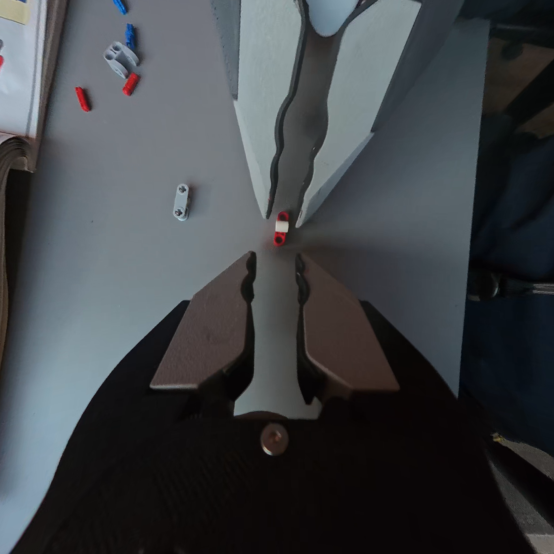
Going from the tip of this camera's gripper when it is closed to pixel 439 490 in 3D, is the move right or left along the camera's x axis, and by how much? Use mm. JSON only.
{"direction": "right", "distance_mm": 30}

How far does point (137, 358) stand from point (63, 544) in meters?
0.039

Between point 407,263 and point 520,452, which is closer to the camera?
point 407,263

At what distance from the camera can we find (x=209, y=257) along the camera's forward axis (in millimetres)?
162

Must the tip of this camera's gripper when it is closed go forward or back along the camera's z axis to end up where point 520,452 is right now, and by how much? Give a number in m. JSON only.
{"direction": "forward", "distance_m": 0.692}

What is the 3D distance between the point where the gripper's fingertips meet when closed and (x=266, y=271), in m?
0.018

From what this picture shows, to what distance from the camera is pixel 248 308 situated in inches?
3.61

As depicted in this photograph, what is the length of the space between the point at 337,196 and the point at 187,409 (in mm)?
160

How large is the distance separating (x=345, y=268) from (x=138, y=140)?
17.1 centimetres

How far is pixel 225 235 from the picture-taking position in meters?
0.164

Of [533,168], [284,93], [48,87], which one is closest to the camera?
[284,93]

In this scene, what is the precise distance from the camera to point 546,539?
0.877 meters

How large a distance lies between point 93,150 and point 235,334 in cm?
17.4

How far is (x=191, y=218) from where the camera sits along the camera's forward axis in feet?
0.534

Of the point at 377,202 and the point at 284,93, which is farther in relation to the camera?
the point at 377,202

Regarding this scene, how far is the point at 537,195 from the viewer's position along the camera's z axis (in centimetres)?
18.1

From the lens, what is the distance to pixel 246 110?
111mm

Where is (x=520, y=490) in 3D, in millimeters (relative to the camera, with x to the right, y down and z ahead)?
(325, 285, 310)

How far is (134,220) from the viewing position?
0.524ft

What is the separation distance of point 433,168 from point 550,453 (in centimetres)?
25.2

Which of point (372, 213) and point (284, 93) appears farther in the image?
point (372, 213)

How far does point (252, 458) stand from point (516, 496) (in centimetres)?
145.6

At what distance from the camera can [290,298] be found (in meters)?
0.165

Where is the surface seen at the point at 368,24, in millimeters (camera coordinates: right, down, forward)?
(34, -95, 87)

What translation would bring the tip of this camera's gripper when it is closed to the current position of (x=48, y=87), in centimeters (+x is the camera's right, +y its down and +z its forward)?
(-15.5, -11.4, 0.5)

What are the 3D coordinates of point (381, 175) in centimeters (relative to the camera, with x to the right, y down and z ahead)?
(7.8, -7.6, 17.4)

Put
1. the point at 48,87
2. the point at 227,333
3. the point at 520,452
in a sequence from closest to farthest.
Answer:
1. the point at 227,333
2. the point at 48,87
3. the point at 520,452
